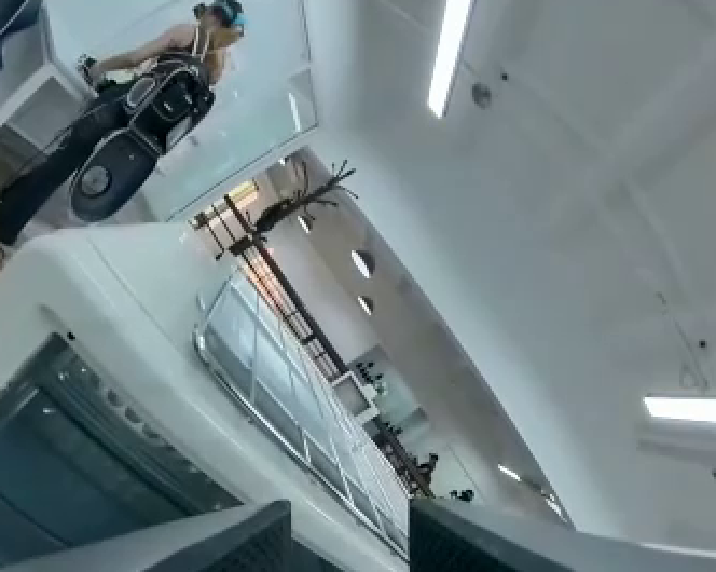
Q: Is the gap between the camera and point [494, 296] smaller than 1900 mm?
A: no
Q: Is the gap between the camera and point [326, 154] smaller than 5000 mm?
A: yes
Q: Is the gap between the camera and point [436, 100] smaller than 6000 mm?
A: yes
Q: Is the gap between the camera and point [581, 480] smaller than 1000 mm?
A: no
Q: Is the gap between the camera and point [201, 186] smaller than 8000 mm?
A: yes
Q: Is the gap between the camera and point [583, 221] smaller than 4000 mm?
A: yes
